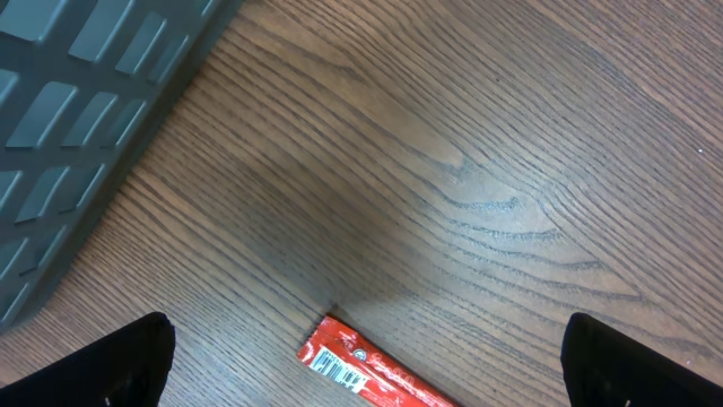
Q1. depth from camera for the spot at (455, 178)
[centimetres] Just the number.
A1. 21.4

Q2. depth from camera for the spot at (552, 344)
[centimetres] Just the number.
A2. 21.9

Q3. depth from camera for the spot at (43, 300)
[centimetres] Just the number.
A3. 22.5

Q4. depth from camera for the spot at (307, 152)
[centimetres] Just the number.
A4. 21.6

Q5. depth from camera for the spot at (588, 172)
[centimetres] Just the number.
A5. 21.0

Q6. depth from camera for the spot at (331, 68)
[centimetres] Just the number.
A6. 21.2

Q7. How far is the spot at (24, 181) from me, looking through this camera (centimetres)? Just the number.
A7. 13.5

